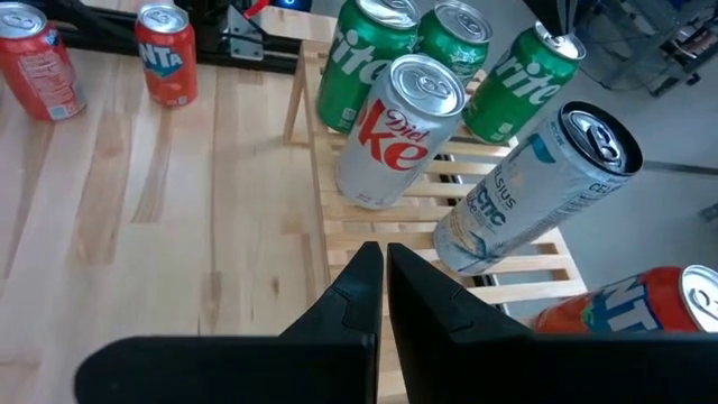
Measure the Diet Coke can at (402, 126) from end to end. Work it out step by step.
Actual size ≈ 12.7 cm
Edges: (355, 204), (441, 63)
Size in the image = sqrt((441 - 355)^2 + (204 - 63)^2) = 165 px
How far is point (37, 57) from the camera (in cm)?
37.7
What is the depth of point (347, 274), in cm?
8.2
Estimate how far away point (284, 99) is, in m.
0.59
